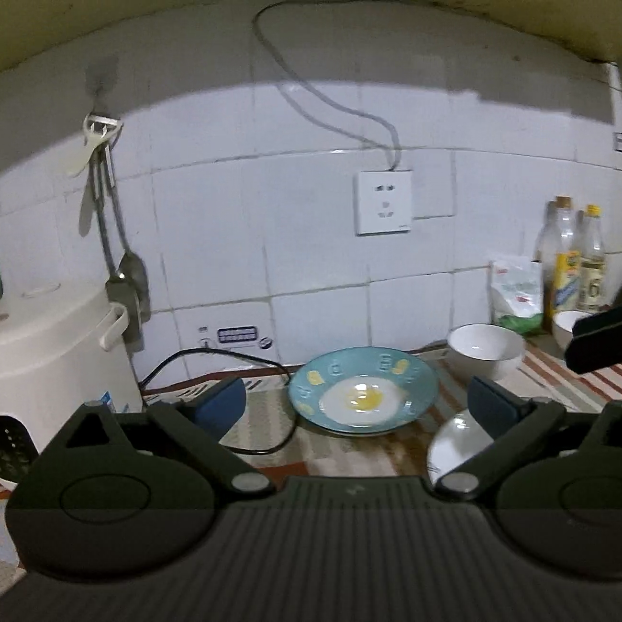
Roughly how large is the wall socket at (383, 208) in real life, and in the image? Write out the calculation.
Physical size: about 9.1 cm
Opposite edges: (383, 171), (384, 232)
Size in pixels = sqrt((384 - 383)^2 + (232 - 171)^2) = 61 px
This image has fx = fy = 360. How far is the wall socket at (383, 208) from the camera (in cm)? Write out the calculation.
Depth = focal length * physical size / size in pixels = 360 * 9.1 / 61 = 53.7 cm
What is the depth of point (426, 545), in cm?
4.3
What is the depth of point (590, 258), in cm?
59.5
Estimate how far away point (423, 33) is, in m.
0.44
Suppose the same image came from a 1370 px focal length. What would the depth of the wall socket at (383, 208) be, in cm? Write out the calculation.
Depth = focal length * physical size / size in pixels = 1370 * 9.1 / 61 = 204.4 cm
